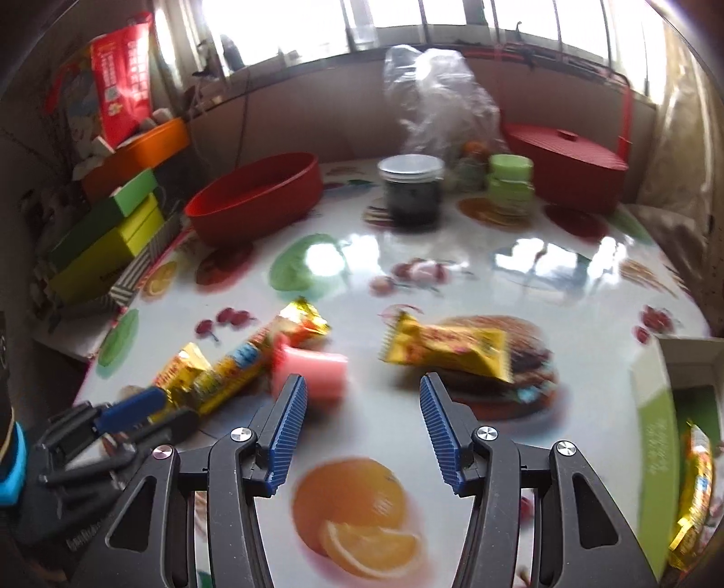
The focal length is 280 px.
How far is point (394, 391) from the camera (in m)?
0.168
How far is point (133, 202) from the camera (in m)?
0.308
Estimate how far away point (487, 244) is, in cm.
24.9
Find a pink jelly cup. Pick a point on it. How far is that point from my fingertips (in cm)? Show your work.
Where the fingertips would meet: pixel (363, 384), depth: about 12.9 cm
Pink jelly cup: pixel (322, 372), depth: about 15.4 cm
Ahead = object depth - fingertip depth = 15.4 - 12.9 = 2.5 cm
Right of the fingertips: about -2.3 cm
Down from the fingertips: about 0.0 cm
Distance = sqrt(ahead^2 + right^2 + down^2) = sqrt(2.5^2 + (-2.3)^2 + 0.0^2) = 3.4 cm
